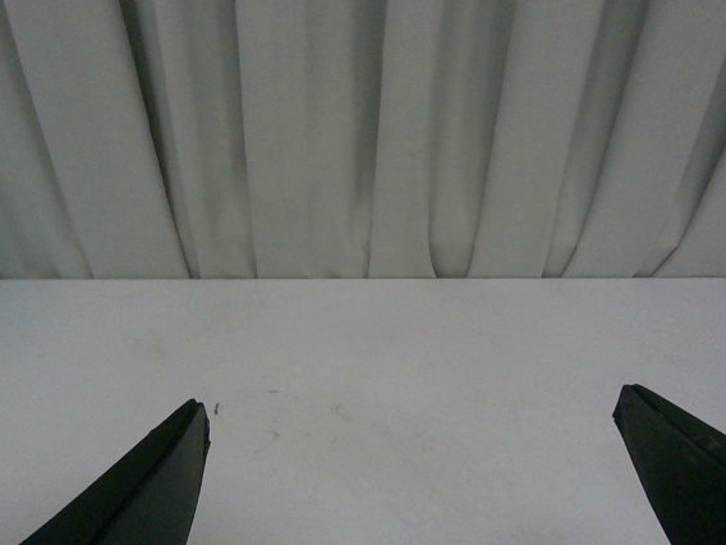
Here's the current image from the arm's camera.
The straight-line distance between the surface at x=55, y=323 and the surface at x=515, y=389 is 516 mm.
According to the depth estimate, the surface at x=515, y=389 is 487 mm from the camera.
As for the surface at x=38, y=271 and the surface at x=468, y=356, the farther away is the surface at x=38, y=271.
